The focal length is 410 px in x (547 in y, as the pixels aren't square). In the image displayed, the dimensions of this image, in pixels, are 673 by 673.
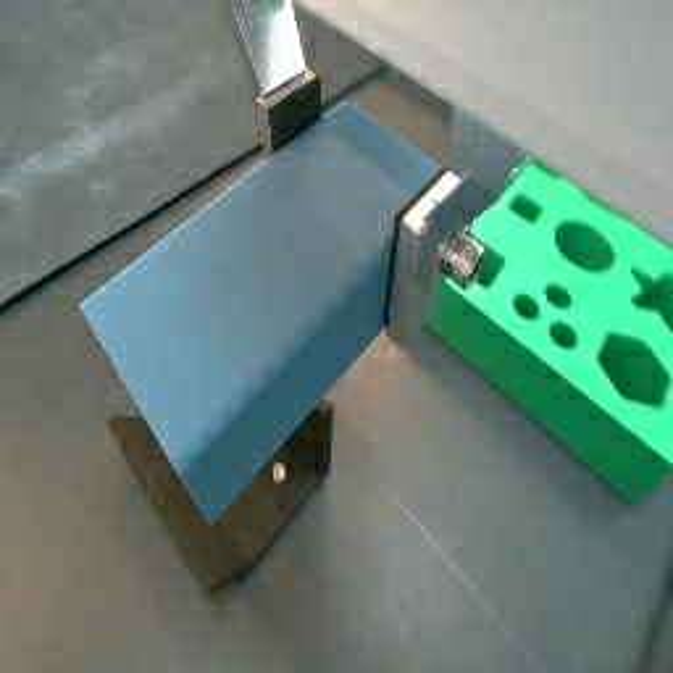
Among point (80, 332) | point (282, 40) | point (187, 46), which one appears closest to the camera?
point (282, 40)

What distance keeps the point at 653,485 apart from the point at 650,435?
0.030m

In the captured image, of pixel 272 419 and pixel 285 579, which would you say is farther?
pixel 285 579

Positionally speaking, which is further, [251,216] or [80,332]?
[80,332]

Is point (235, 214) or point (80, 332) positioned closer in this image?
point (235, 214)

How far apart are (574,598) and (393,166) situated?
0.273 metres

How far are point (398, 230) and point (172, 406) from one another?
6.8 cm

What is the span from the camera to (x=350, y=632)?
26.4 centimetres

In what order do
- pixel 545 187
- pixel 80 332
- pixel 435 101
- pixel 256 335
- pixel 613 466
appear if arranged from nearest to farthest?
pixel 256 335 < pixel 613 466 < pixel 80 332 < pixel 545 187 < pixel 435 101

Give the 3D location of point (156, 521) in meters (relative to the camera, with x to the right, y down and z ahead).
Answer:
(-0.124, 0.100, 0.292)

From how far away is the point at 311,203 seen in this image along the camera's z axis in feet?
0.404

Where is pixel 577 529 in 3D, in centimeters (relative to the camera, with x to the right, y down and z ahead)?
(18.4, 10.8, 30.1)

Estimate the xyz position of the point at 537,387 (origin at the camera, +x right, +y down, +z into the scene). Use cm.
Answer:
(16.6, 3.1, 32.5)

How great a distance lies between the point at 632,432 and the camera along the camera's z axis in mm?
285

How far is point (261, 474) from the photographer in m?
0.304

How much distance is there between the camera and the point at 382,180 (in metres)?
0.127

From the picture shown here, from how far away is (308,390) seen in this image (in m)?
0.115

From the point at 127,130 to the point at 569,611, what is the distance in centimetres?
50.2

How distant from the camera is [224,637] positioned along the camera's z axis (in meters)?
0.260

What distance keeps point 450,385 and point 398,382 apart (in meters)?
0.046

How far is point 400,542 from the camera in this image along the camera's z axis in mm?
292

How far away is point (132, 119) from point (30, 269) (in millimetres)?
152

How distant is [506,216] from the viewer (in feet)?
1.269
